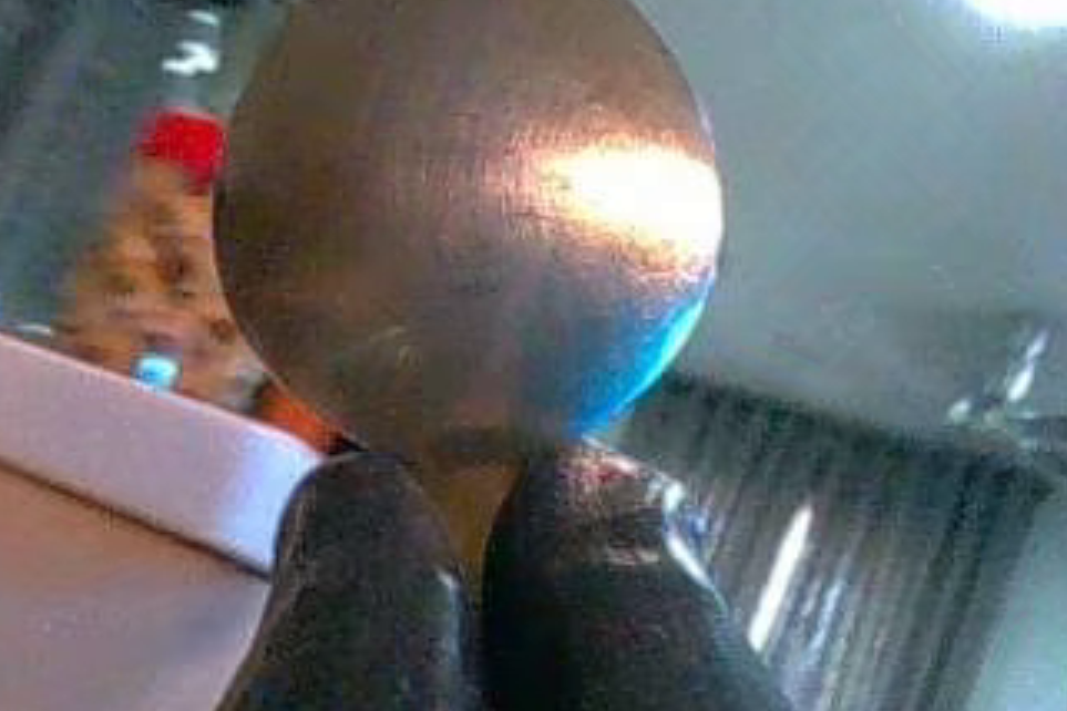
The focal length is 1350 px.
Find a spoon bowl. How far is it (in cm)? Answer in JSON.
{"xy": [470, 184], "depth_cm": 10.4}
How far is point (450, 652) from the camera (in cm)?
6.9
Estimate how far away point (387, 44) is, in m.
0.112
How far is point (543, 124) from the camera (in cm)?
10.7
